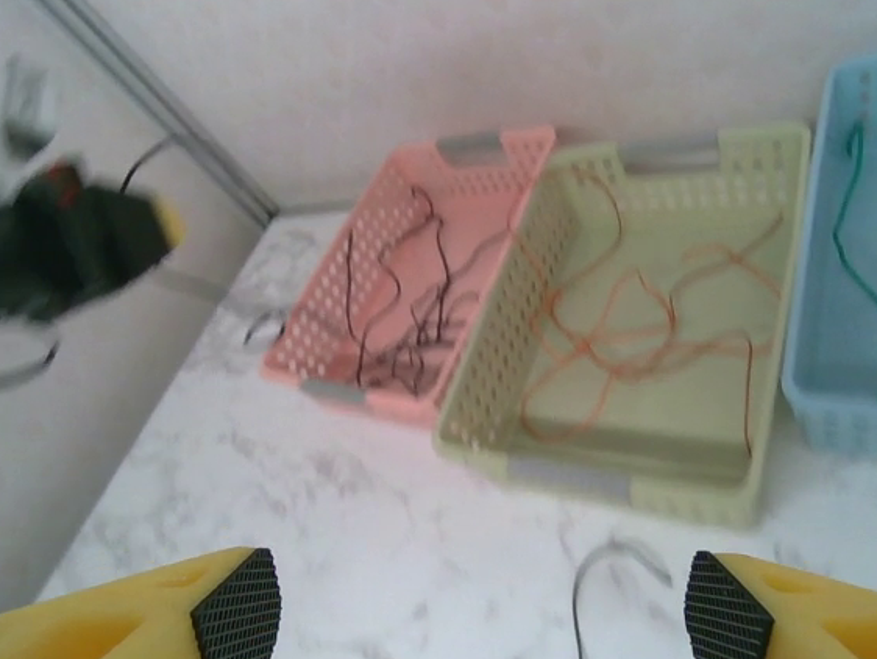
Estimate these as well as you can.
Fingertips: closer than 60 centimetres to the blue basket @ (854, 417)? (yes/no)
Yes.
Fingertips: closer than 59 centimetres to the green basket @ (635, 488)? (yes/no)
Yes.
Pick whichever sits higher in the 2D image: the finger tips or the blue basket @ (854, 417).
The blue basket @ (854, 417).
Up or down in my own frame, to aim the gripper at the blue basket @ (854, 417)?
Down.
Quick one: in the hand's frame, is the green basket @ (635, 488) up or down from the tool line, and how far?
14.8 centimetres down.
